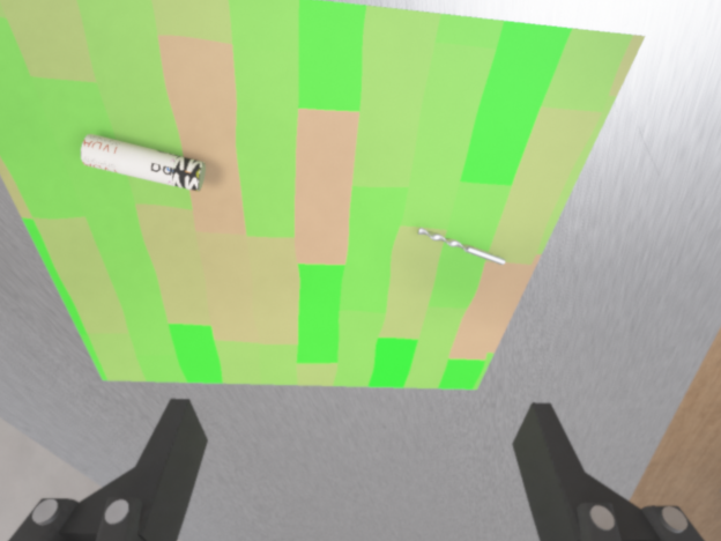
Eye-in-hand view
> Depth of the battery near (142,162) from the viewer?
Somewhere near 19.0 centimeters.
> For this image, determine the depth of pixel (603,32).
Around 17.5 centimeters.
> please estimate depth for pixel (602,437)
Around 40.4 centimeters.
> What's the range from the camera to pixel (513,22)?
Approximately 17.1 centimeters.
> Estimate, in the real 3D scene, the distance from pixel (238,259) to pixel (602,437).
I get 37.9 centimeters.
